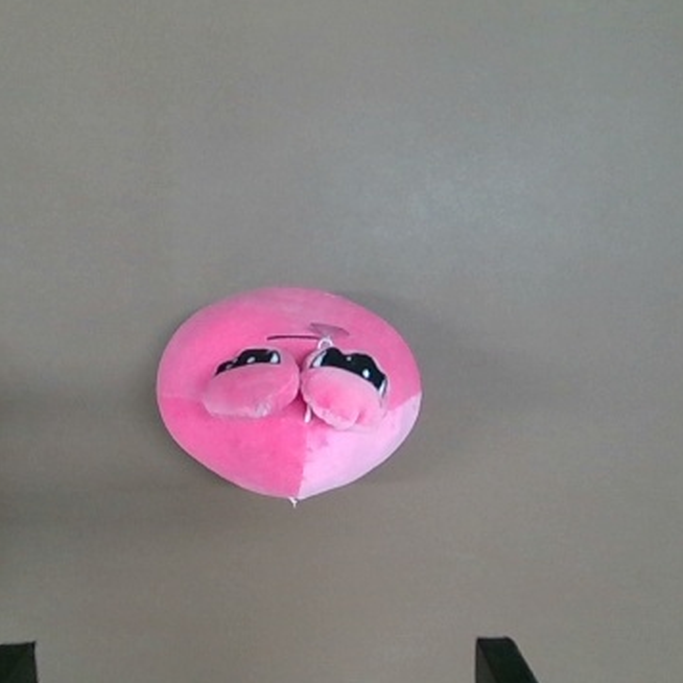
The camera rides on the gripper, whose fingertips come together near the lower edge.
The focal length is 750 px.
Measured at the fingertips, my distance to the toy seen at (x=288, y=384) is 27.5 cm.
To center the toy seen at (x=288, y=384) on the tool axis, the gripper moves 0.3 cm right and 2.7 cm up.
